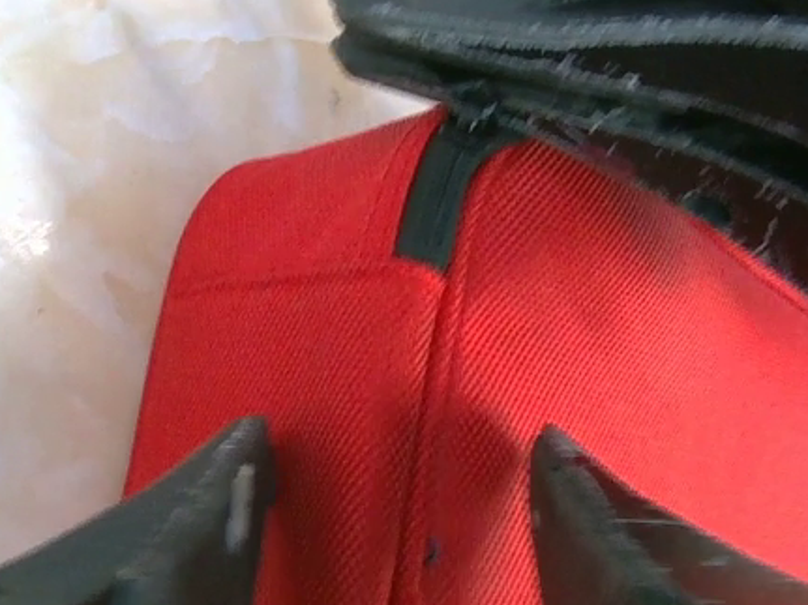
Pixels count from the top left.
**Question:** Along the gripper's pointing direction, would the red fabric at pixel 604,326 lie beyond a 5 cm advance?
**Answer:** No

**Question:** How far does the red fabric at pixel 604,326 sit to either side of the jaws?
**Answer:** 4.3 cm to the right

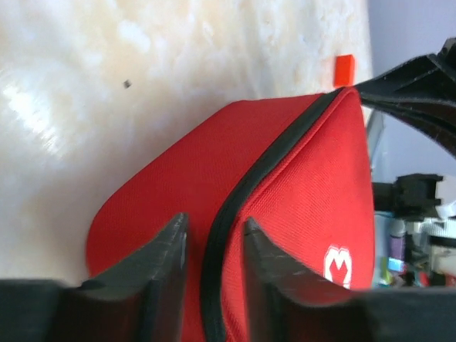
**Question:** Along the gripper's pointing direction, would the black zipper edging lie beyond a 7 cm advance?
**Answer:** No

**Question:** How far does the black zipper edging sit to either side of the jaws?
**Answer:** 3.3 cm to the right

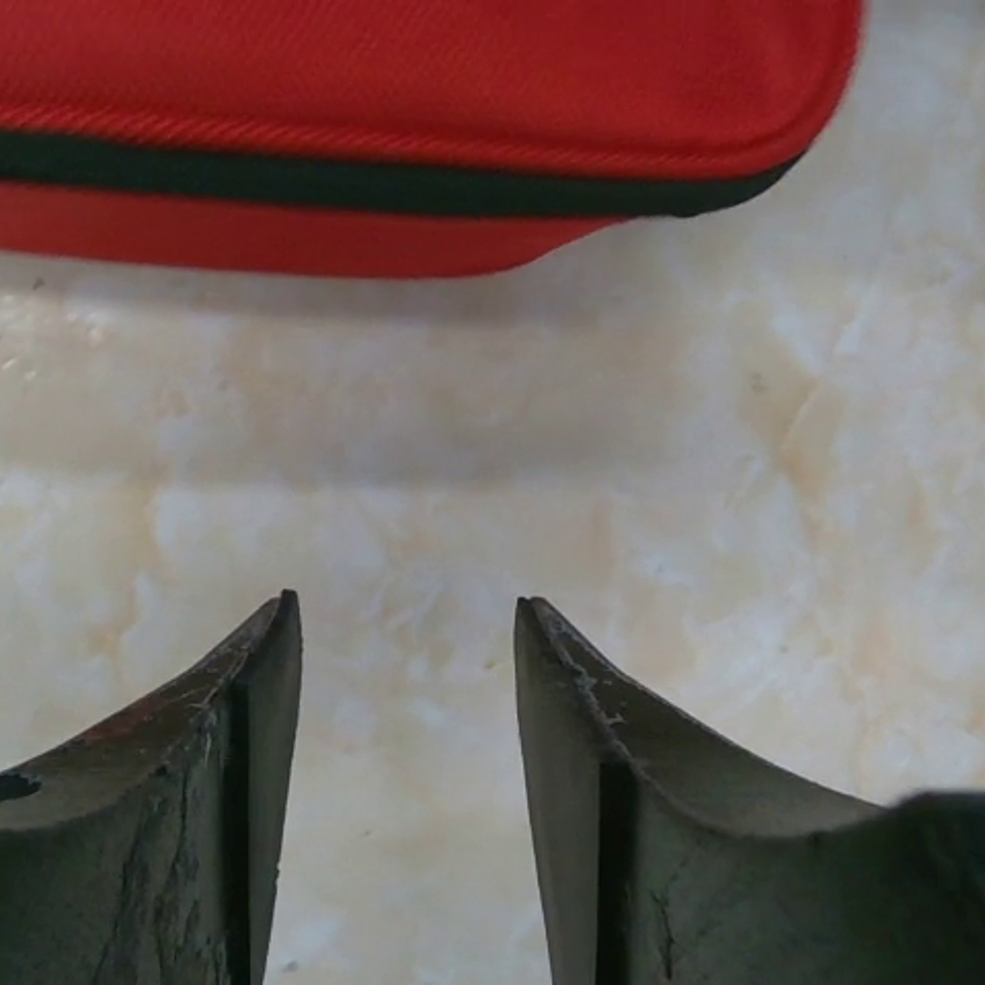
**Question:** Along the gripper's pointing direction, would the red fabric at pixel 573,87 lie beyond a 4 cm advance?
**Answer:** Yes

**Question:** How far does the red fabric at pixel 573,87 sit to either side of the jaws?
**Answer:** 2.8 cm to the right

